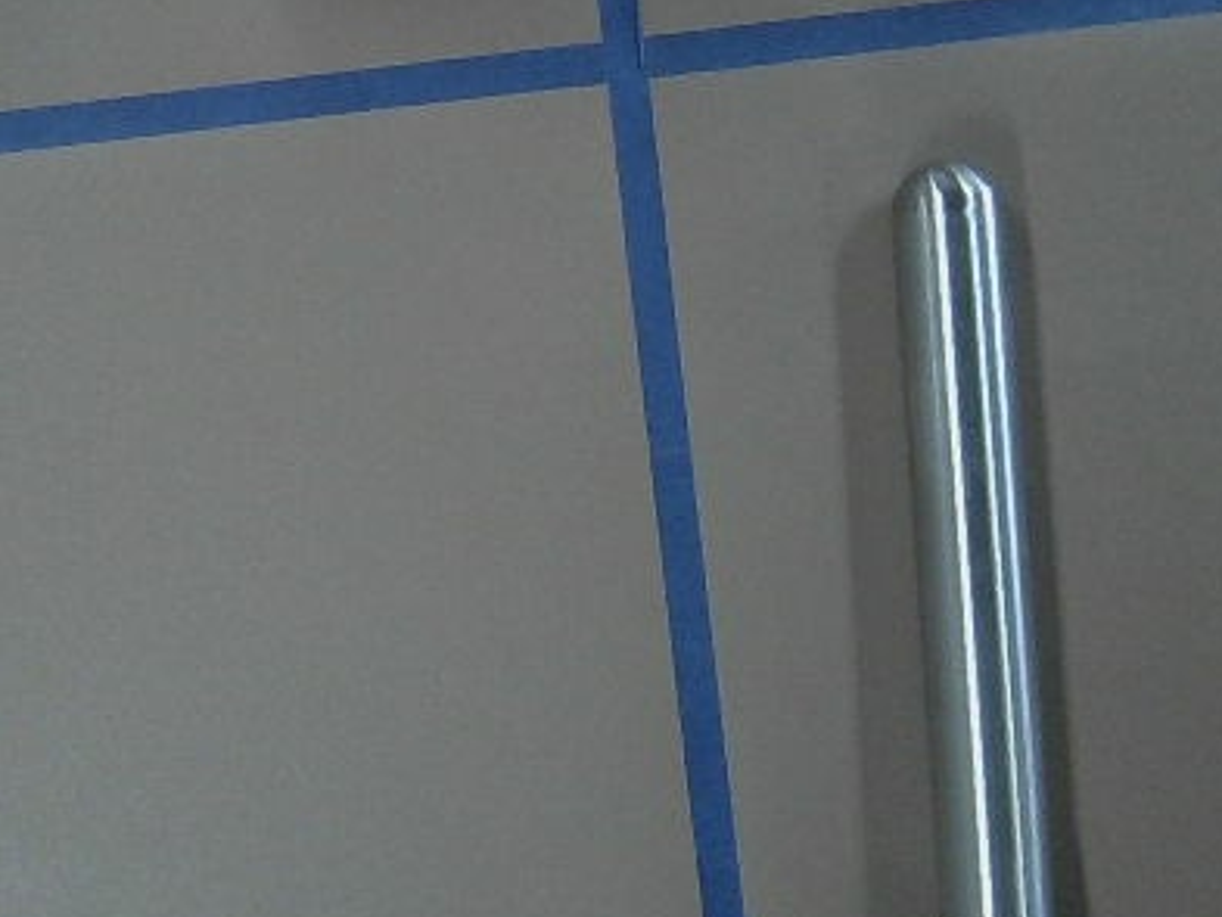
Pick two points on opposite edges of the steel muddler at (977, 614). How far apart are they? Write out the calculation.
Actual span ~ 2.5 cm
Edges: (925, 617), (1037, 612)
Span in the image = sqrt((1037 - 925)**2 + (617 - 612)**2) = 112 px
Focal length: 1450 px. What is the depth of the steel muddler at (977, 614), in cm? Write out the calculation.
Distance from the camera = focal length * actual span / span in the image = 1450 * 2.5 / 112 = 32.4 cm
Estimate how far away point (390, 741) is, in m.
0.35
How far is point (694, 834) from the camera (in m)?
0.35
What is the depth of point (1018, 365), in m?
0.34
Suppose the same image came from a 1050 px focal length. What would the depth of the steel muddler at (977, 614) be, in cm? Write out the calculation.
Distance from the camera = focal length * actual span / span in the image = 1050 * 2.5 / 112 = 23.4 cm
